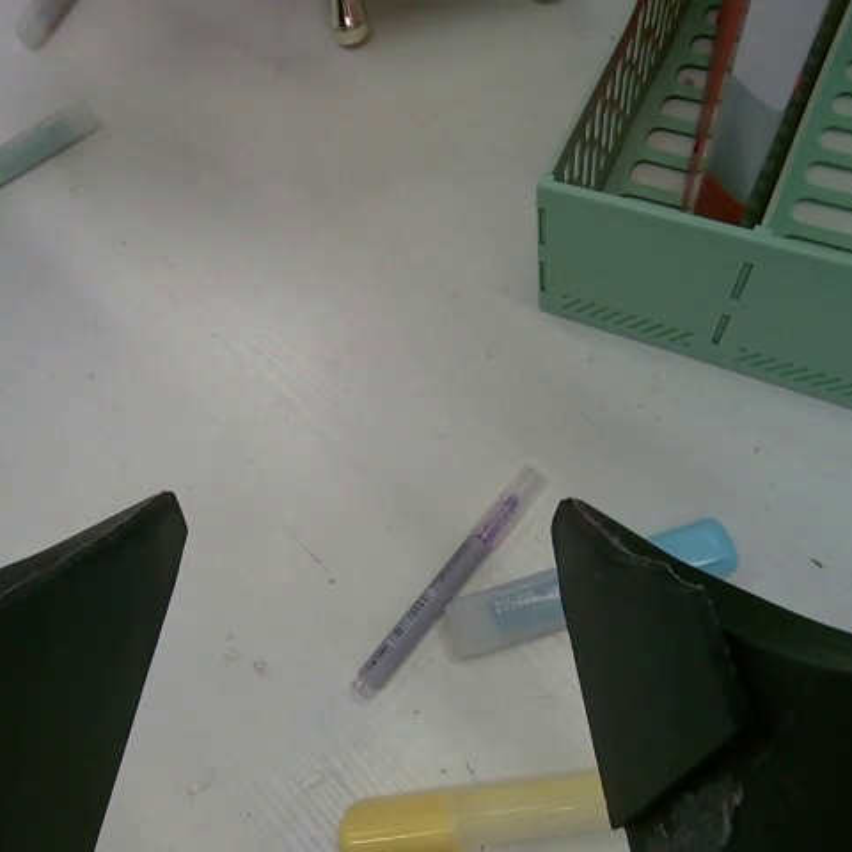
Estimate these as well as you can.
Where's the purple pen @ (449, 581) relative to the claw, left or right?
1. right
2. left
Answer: 1
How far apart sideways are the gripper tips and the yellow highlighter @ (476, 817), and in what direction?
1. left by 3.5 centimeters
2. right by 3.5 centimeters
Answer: 2
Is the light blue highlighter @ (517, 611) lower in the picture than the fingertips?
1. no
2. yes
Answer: 2
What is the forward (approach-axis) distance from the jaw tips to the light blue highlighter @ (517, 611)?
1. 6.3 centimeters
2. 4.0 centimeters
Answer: 2
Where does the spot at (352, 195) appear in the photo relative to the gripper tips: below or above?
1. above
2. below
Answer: 1
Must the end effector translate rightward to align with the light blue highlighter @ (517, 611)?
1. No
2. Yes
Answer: 2
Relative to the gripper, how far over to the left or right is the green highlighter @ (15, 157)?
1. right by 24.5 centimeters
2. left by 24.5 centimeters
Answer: 2
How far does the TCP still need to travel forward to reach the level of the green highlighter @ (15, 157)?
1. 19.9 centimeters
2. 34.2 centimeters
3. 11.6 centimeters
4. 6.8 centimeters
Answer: 2
